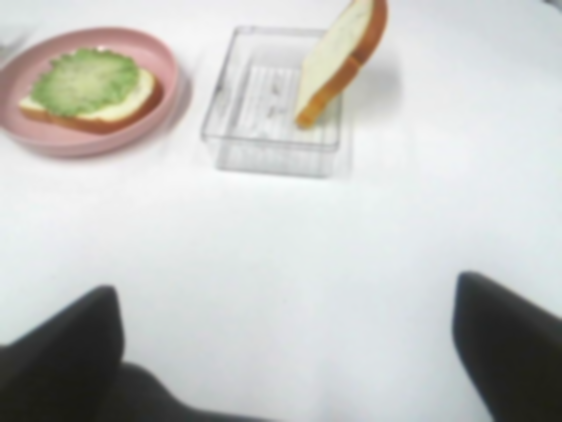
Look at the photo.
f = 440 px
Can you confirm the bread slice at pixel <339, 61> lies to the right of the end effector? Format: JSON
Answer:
{"value": true}
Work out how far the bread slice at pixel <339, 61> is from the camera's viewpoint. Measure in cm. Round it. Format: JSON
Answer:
{"value_cm": 42}
